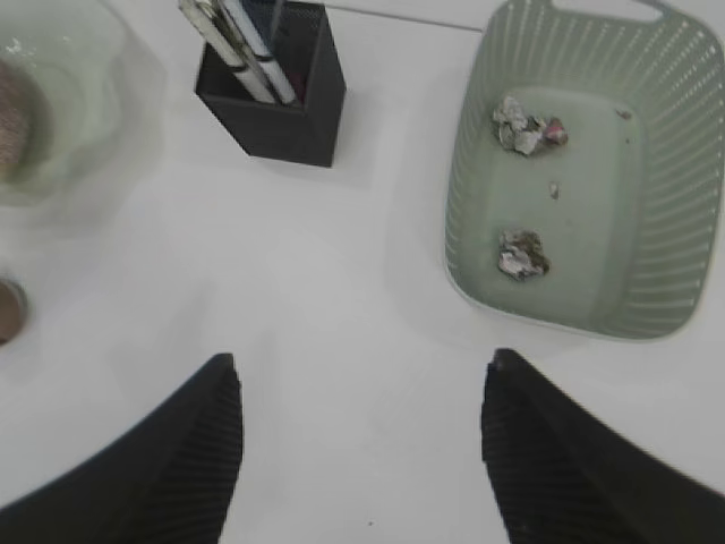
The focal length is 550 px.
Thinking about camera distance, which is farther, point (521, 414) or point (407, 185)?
point (407, 185)

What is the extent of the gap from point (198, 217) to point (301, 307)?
11.5 cm

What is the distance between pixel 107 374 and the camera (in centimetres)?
44.0

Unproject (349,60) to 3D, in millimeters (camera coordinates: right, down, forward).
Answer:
(-13, -159, 467)

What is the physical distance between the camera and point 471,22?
18.26 inches

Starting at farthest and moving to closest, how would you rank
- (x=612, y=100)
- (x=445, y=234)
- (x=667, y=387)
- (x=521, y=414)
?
(x=612, y=100)
(x=667, y=387)
(x=445, y=234)
(x=521, y=414)

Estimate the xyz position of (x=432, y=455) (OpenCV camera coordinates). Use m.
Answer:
(0.049, 0.147, 0.402)

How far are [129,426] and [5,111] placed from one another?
0.265 m

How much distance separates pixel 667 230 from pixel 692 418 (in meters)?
0.132

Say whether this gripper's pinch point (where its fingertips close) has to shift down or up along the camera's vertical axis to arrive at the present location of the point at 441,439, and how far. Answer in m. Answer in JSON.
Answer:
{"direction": "down", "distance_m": 0.111}

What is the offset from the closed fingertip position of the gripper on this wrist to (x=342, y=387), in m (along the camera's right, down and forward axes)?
(-0.015, 0.077, 0.297)

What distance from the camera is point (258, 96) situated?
1.238 feet

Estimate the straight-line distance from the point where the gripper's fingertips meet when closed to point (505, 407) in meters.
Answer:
0.033

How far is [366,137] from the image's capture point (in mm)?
453

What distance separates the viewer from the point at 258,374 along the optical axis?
1.398 feet

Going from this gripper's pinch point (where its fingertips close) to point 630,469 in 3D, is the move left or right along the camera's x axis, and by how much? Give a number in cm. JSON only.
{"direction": "right", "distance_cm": 3.6}

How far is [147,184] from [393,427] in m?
0.280

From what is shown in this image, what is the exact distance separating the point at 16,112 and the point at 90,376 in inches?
8.63

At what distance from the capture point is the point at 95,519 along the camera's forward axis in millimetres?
63

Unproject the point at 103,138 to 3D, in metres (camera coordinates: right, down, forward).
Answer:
(-0.221, -0.094, 0.474)

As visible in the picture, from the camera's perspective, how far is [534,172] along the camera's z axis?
0.431 m

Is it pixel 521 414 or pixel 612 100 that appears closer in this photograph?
pixel 521 414

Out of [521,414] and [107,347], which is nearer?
[521,414]

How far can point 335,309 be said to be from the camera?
0.429 meters

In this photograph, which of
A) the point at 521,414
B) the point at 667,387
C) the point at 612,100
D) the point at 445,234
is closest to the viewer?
the point at 521,414

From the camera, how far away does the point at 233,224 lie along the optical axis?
45.1cm

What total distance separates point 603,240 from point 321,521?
0.955 feet
